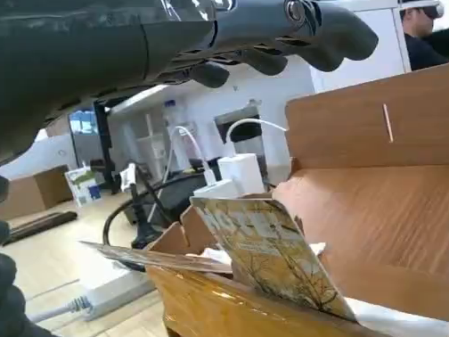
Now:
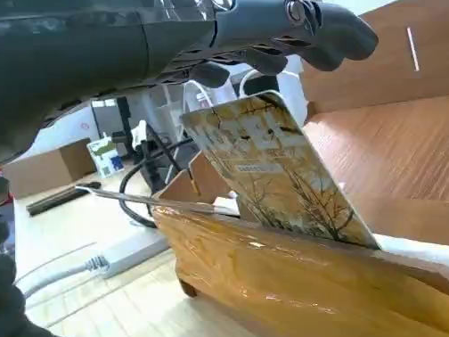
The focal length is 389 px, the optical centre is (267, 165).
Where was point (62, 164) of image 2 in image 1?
[37, 191]
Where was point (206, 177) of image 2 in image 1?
[197, 231]
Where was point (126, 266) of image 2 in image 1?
[110, 308]
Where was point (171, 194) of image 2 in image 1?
[162, 246]
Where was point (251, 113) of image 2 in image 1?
[257, 211]
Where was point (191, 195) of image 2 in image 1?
[181, 246]
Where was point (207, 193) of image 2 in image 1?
[196, 244]
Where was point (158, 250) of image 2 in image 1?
[143, 292]
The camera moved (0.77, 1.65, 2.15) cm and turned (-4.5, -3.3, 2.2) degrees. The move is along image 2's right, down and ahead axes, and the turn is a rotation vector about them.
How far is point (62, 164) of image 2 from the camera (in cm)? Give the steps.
Match in image 1: (37, 191)
Lens distortion: small
Corrected for the turn = (37, 191) rotated by (4.5, 3.3, -2.2) degrees = (67, 168)
Parallax in x = 67 - 62 = 5 px, too small to triangulate
Depth by eye: about 146.0 cm
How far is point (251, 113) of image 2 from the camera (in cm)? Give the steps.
Match in image 1: (257, 211)
Lens distortion: small
Corrected for the turn = (257, 211) rotated by (4.5, 3.3, -2.2) degrees = (281, 180)
Parallax in y = 180 - 113 = 67 px
Pixels from centre = 180 - 165 = 15 px
Depth = (focal length * move down - pixels from centre * move ahead) / parallax = (389 * 1.65 - 15 * 2.15) / 67 = (641.85 - 32.25) / 67 = 609.6 / 67 = 9.1 cm
